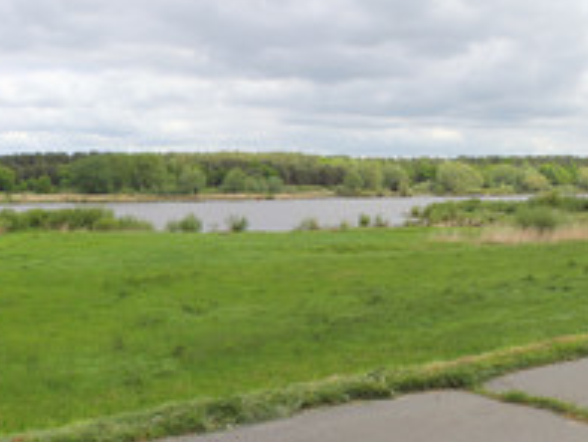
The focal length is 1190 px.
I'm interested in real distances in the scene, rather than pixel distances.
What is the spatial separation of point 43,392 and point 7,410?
4.86 feet

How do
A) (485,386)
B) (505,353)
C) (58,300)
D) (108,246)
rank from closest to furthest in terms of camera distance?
(485,386) → (505,353) → (58,300) → (108,246)

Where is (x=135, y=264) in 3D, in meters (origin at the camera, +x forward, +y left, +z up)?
(37.93, 4.84, -1.37)

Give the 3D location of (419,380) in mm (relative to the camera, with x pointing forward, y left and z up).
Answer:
(10213, -832, -1227)

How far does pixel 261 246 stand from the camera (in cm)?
4921

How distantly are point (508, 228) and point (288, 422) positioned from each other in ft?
143

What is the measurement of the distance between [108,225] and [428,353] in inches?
2149

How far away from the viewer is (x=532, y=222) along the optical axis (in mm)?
53487

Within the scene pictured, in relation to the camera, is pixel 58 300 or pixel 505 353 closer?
pixel 505 353

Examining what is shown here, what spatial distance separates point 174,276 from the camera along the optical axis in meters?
33.0

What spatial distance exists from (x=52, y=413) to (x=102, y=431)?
4.71 m

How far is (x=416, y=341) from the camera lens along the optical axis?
18782mm

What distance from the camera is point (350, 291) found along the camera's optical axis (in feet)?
94.6

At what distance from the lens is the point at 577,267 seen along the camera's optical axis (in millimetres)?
35658

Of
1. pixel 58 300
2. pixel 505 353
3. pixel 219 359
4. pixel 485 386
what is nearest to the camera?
pixel 485 386

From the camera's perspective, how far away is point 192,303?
2608cm

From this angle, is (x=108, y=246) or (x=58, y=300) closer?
(x=58, y=300)

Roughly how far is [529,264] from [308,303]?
12549mm

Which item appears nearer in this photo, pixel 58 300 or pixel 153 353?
pixel 153 353

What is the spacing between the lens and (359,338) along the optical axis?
19495 mm

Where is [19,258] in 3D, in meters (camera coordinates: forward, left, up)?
(41.08, 9.21, -1.34)

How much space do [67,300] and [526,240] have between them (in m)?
25.8

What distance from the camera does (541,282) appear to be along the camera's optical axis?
3098 centimetres
